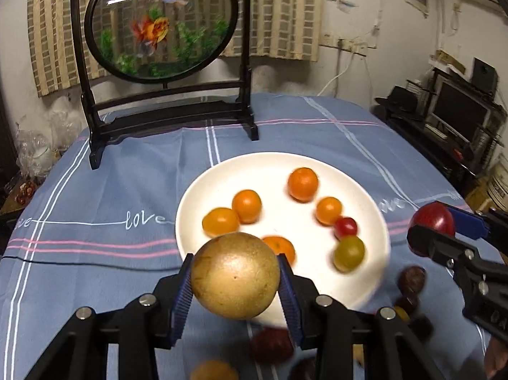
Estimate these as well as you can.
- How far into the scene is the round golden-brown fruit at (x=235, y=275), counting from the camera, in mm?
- 95 mm.
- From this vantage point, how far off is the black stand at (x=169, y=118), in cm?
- 44 cm.
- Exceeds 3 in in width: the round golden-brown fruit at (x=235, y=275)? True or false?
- False.
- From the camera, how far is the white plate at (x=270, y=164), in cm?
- 33 cm.
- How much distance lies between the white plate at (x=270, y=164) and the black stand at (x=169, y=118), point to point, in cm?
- 25 cm.
